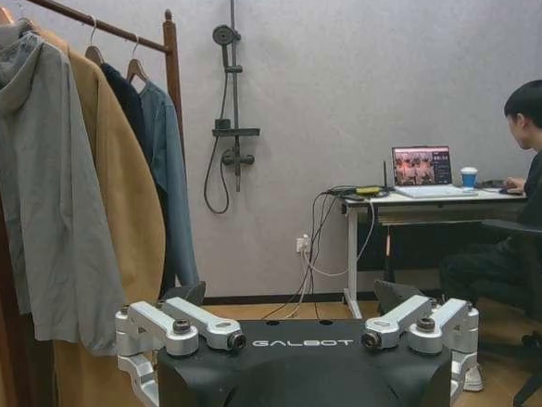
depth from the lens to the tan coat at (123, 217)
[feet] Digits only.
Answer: 2.7
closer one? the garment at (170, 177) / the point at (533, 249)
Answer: garment at (170, 177)
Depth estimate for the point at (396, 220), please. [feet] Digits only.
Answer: 6.0
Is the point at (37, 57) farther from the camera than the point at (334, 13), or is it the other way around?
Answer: point at (334, 13)
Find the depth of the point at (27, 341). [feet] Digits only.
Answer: 3.0
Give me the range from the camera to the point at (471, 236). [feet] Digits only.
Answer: 6.9
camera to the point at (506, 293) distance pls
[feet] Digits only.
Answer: 4.6
